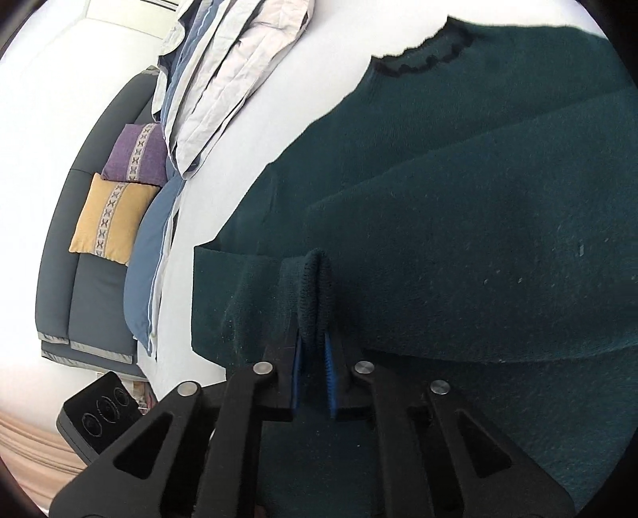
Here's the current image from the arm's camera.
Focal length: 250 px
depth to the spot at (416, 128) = 13.7 cm
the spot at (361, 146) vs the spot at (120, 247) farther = the spot at (120, 247)
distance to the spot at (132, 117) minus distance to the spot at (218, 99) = 52.0 cm
